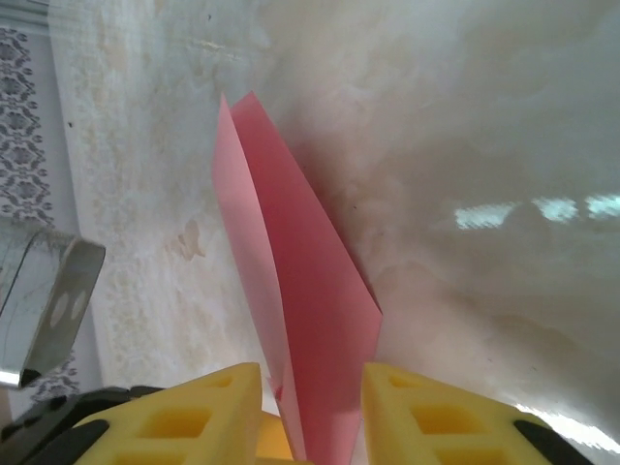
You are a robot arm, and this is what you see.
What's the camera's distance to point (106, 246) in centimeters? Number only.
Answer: 47.7
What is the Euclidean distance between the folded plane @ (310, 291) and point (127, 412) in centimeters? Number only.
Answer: 7.2
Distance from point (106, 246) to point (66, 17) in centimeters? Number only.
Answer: 32.2
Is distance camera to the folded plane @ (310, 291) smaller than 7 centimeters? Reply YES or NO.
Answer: NO
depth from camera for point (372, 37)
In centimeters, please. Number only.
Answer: 12.2
